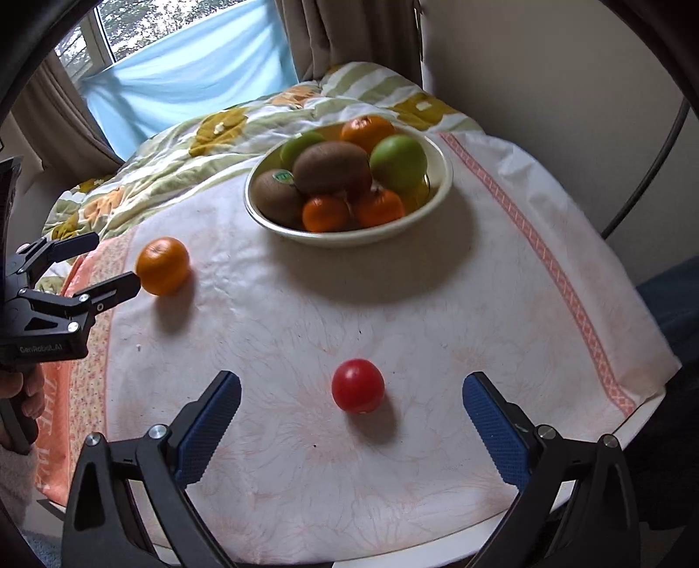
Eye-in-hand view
Quick sanity check: the spot at x=185, y=411 more than 20 cm out from the camera? No.
The spot at x=170, y=363 or the spot at x=157, y=208: which one is nearer the camera? The spot at x=170, y=363.
What's the depth of the spot at x=397, y=379 in this frame? No need to be exact. 16 cm.
Quick one: depth of the spot at x=524, y=346? No need to be exact. 16 cm.
Quick one: depth of the spot at x=477, y=498? No need to be exact. 12 cm.
What's the distance to the spot at x=497, y=116 from the camera position? No need to be exact. 68 cm.
